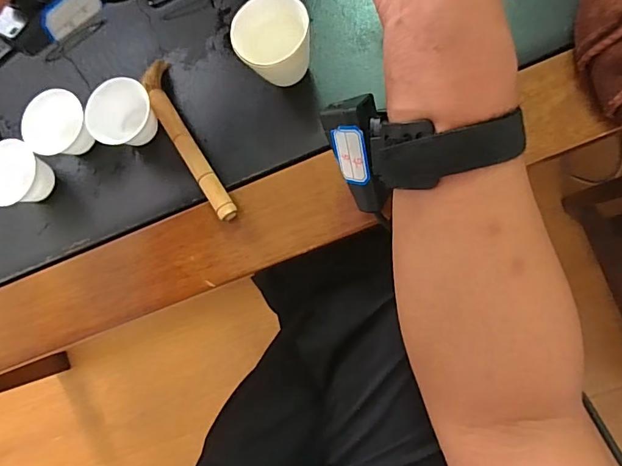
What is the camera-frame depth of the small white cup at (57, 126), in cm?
36.6
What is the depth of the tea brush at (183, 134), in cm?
35.0
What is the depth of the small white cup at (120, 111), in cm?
35.1
